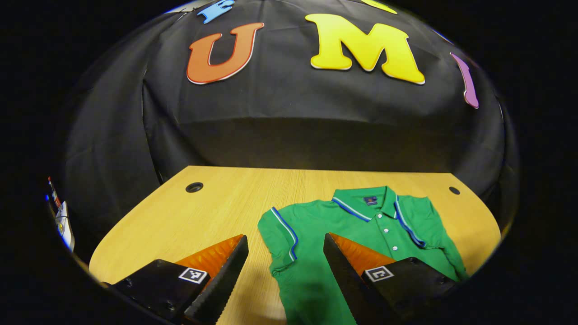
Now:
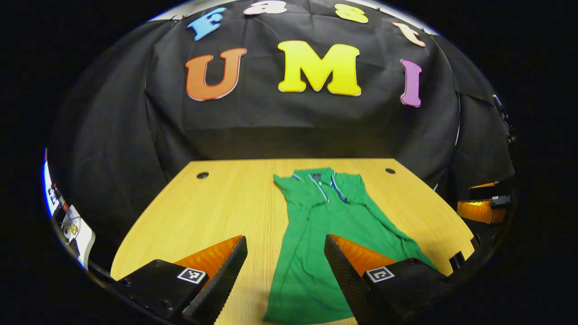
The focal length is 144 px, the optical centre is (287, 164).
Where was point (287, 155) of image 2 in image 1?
[323, 166]
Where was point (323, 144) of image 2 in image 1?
[376, 151]
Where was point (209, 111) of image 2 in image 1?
[211, 97]
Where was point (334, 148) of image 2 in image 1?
[388, 158]
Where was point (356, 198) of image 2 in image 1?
[429, 243]
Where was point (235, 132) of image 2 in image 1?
[246, 126]
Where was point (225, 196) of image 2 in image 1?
[213, 231]
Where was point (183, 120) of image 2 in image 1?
[179, 111]
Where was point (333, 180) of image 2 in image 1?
[398, 212]
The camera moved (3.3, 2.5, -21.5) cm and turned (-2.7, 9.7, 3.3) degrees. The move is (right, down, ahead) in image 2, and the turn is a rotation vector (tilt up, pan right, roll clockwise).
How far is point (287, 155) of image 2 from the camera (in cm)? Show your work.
Match in image 1: (323, 166)
Lens distortion: small
Corrected for the turn = (323, 166) rotated by (2.7, -9.7, -3.3) degrees = (298, 158)
Shift in x = 298 − 287 = 11 px
Pixels from centre = 298 − 287 = 11 px
Depth = (focal length × move right − pixels from centre × move ahead) / shift = (144 × 3.3 − 11 × (-21.5)) / 11 = (475.2 − (-236.5)) / 11 = 711.7 / 11 = 64.7 cm
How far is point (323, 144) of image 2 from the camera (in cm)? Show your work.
Match in image 1: (376, 151)
Lens distortion: too large to triangulate
Depth by eye ≈ 62.0 cm
